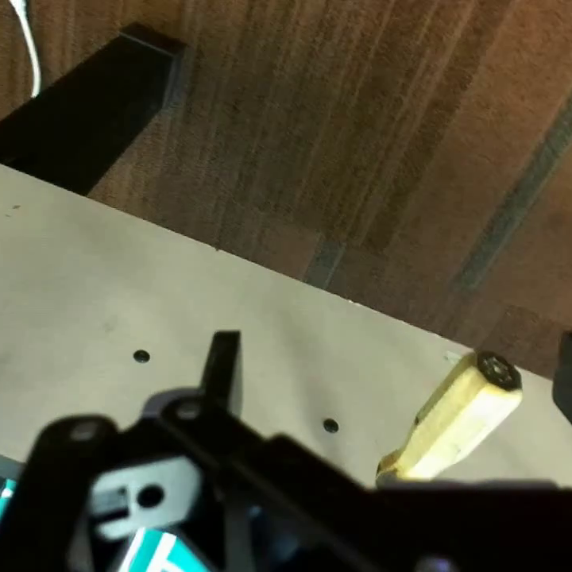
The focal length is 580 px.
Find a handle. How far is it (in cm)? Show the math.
Location: (457, 416)
Opposite edges: (423, 406), (475, 447)
Size in the image = sqrt((475 - 423)^2 + (447 - 406)^2) = 66 px
Physical size ≈ 3.7 cm
Distance = focal length * physical size / size in the image = 580 * 3.7 / 66 = 32.5 cm
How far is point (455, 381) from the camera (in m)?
0.321
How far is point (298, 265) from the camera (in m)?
1.360
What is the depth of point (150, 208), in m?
1.319
